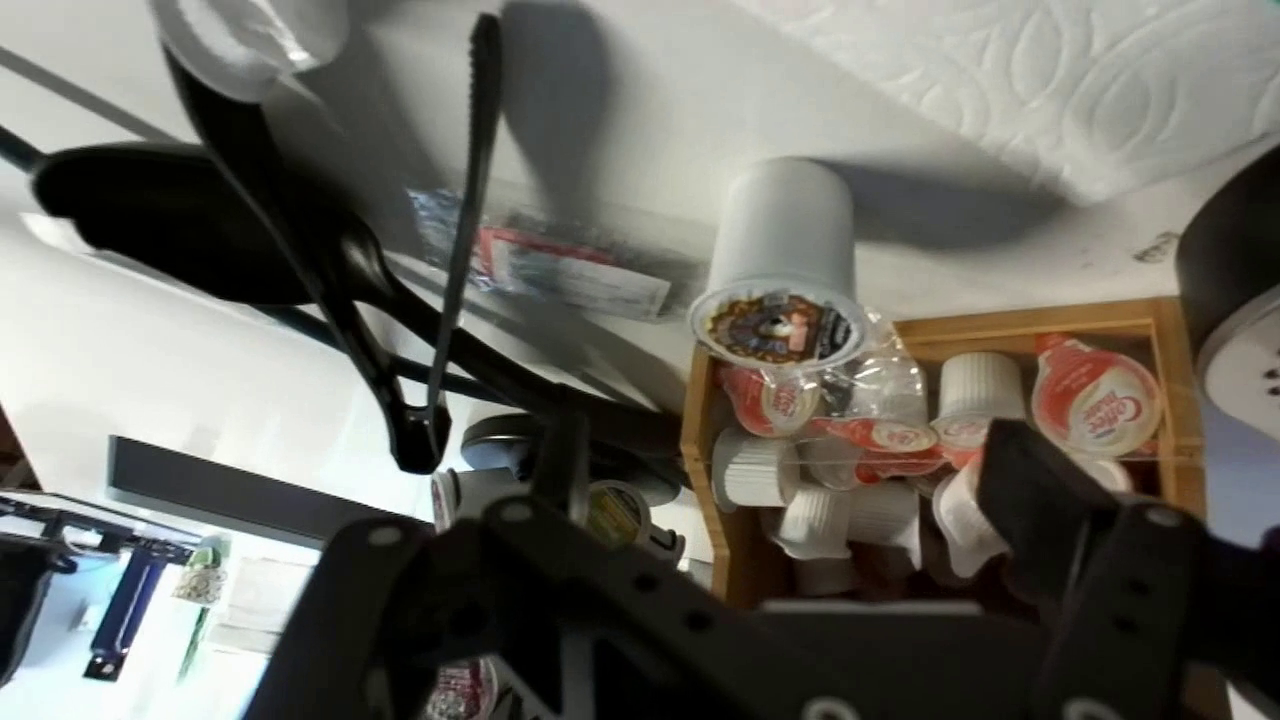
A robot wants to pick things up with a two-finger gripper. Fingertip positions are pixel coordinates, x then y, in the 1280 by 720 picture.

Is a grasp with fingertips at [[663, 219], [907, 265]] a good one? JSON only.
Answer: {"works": true}

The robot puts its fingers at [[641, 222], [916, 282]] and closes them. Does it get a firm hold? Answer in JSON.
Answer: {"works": true}

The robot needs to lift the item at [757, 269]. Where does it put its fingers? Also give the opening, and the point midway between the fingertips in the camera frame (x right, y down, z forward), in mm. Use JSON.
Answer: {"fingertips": [[666, 234], [910, 253]], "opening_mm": 70, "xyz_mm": [40, -34, 212]}

